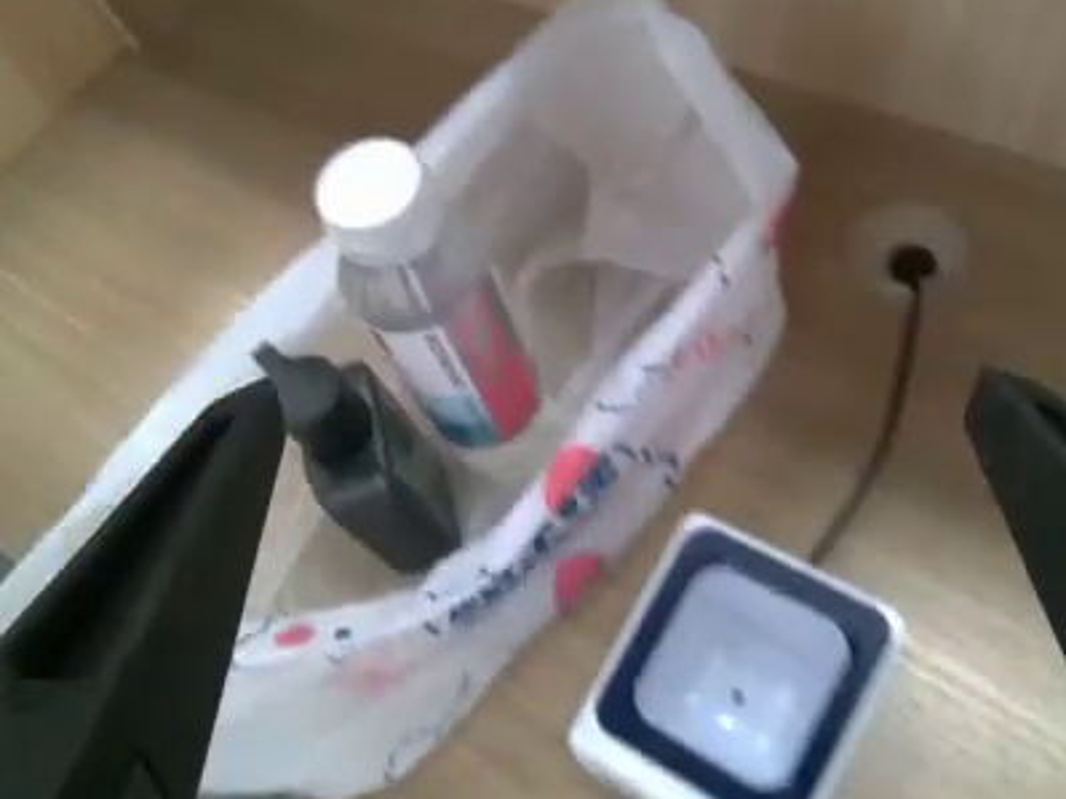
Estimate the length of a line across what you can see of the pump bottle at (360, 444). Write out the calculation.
Physical span ≈ 4.8 cm
Edges: (310, 485), (398, 415)
Apparent span = sqrt((398 - 310)^2 + (485 - 415)^2) = 112 px
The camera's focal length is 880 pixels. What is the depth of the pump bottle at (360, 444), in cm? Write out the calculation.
Distance = focal length * physical span / apparent span = 880 * 4.8 / 112 = 37.7 cm
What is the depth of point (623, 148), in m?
0.387
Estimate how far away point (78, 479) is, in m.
0.468
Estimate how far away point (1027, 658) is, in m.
0.348
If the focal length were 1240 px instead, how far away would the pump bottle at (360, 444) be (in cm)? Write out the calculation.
Distance = focal length * physical span / apparent span = 1240 * 4.8 / 112 = 53.1 cm
